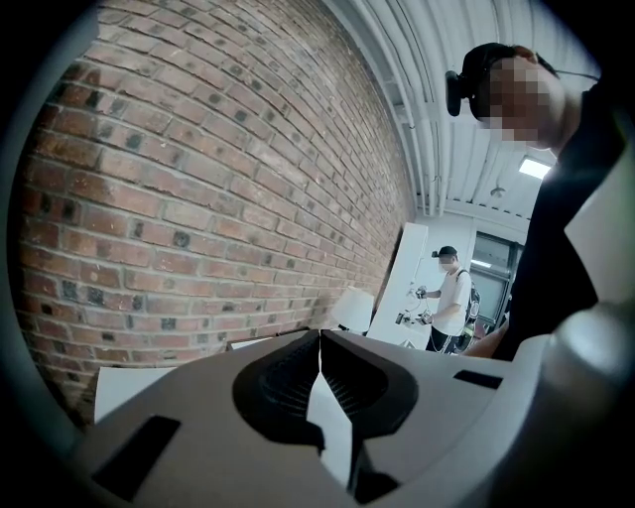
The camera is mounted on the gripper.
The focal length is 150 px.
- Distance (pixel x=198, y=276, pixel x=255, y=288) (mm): 189
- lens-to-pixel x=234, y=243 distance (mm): 396
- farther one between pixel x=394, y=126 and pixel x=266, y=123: pixel x=394, y=126
